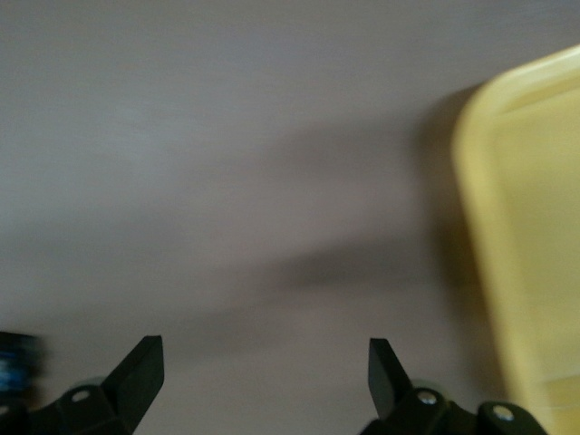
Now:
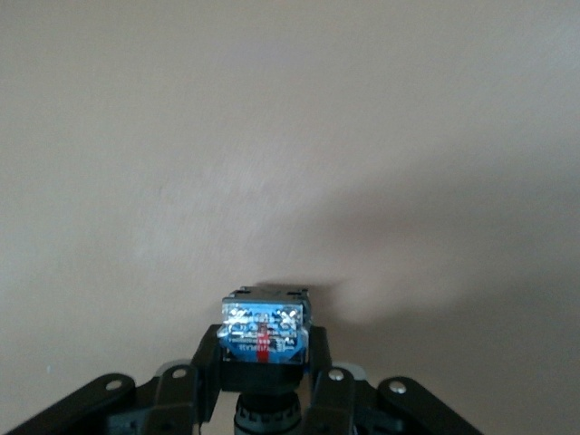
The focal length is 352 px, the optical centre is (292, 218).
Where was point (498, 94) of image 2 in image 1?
[152, 214]
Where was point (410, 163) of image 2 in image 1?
[97, 248]
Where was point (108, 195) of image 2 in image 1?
out of view
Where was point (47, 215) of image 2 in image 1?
out of view
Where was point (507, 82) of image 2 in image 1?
[157, 208]
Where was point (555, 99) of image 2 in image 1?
[185, 224]
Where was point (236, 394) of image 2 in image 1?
out of view
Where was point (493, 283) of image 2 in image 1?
[146, 326]
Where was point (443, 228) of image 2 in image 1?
[117, 291]
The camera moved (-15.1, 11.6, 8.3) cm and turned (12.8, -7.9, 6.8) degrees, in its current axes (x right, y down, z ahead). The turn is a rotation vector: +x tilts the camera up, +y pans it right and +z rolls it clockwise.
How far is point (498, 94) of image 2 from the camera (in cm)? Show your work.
In image 1: (152, 214)
Lens distortion: small
Without the rotation = (152, 214) rotated by (-12.8, 7.9, -6.8) degrees = (208, 306)
Parallax in x = 208 − 498 = -290 px
Pixels from centre = 208 − 292 = -84 px
Depth = (focal length × move right − pixels from centre × move ahead) ÷ parallax = (352 × (-15.1) − (-84) × 8.3) ÷ (-290) = (-5315.2 − (-697.2)) ÷ (-290) = -4618 ÷ (-290) = 15.9 cm
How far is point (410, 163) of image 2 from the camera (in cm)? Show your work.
In image 1: (97, 248)
Lens distortion: small
Without the rotation = (97, 248) rotated by (-12.8, 7.9, -6.8) degrees = (158, 346)
Parallax in x = 158 − 410 = -252 px
Pixels from centre = 158 − 292 = -134 px
Depth = (focal length × move right − pixels from centre × move ahead) ÷ parallax = (352 × (-15.1) − (-134) × 8.3) ÷ (-252) = (-5315.2 − (-1112.2)) ÷ (-252) = -4203 ÷ (-252) = 16.7 cm
